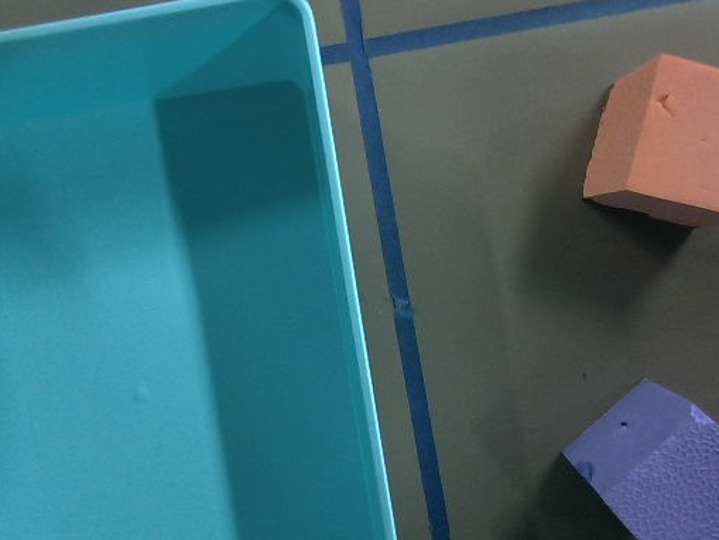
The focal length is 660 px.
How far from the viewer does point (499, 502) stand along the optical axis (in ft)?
1.163

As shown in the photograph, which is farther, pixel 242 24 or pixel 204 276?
pixel 204 276

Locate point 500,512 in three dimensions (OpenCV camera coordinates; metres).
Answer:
(0.075, 0.129, 0.355)

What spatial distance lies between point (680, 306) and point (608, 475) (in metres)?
0.102

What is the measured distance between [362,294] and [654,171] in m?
0.151

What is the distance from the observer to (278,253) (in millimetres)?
344

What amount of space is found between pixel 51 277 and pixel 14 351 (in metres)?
0.044

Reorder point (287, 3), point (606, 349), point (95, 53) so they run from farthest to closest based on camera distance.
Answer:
point (606, 349)
point (95, 53)
point (287, 3)

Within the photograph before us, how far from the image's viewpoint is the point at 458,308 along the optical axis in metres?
0.348

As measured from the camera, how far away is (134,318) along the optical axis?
345 mm

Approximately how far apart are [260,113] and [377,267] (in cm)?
10.1

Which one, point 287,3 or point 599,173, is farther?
point 599,173

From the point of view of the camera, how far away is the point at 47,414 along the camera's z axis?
1.140 feet

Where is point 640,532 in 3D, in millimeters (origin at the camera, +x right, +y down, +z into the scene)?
(125, 116, 296)

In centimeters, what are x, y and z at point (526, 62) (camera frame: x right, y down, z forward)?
(8.6, -10.7, 34.0)

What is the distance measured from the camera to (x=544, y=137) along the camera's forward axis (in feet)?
1.123

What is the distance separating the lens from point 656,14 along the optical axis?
339mm

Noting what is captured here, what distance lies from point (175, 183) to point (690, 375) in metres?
0.289

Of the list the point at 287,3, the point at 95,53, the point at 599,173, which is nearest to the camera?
the point at 287,3

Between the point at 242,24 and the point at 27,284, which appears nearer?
the point at 242,24

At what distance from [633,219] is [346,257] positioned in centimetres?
18.1

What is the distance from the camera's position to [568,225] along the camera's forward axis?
1.133 ft

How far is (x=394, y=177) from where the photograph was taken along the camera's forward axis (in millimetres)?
342
